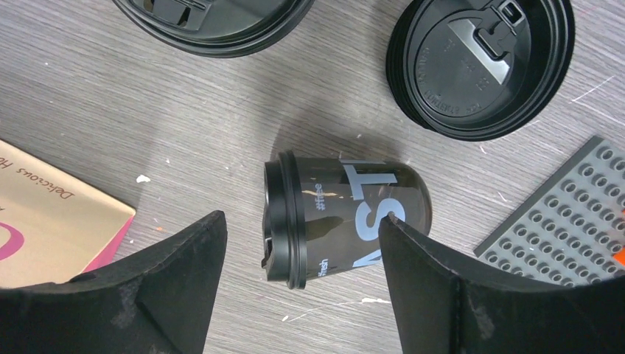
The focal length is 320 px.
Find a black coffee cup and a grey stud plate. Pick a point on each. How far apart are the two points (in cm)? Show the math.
Black coffee cup: at (331, 197), depth ≈ 16.8 cm
Grey stud plate: at (554, 245), depth ≈ 27.0 cm
Gap across the image ≈ 20.4 cm
Depth gap = 27.0 − 16.8 = 10.2 cm
Total distance = √(gap across the image² + depth gap²) = √(20.4² + 10.2²) = 22.8 cm
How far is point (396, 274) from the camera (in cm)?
11.9
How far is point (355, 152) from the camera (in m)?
0.24
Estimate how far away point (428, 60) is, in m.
0.18
